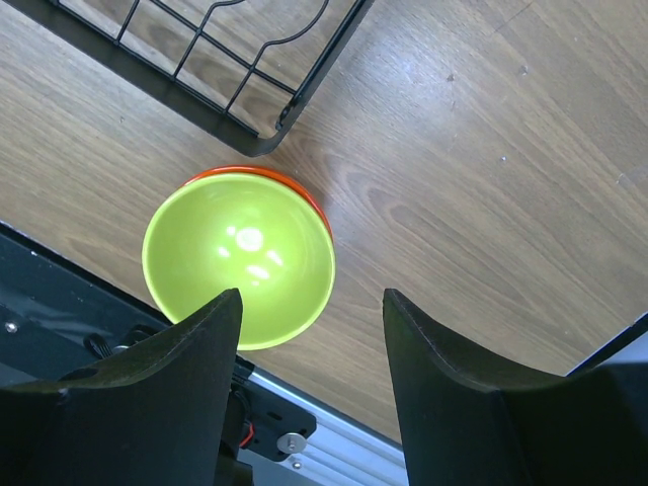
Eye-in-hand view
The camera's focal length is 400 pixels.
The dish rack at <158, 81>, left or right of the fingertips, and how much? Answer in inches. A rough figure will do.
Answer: 4 inches left
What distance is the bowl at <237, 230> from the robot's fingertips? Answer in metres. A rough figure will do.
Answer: 0.13 metres
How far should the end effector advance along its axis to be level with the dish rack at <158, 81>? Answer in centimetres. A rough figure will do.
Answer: 14 centimetres
